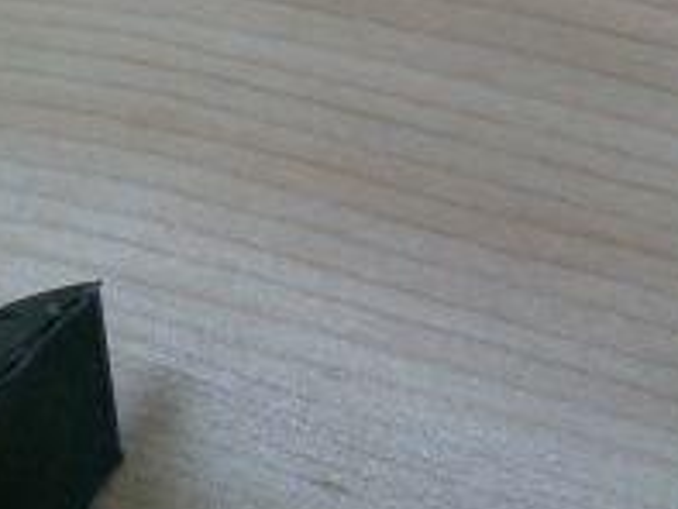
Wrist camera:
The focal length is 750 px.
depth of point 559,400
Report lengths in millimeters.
The depth is 103 mm.
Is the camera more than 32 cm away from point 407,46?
No
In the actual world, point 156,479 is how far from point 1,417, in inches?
Around 1.5 in.
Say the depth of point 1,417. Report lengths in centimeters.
That's 6.7 cm.
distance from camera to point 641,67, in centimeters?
Somewhere near 12.6 cm.
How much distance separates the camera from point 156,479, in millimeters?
Maybe 102 mm.
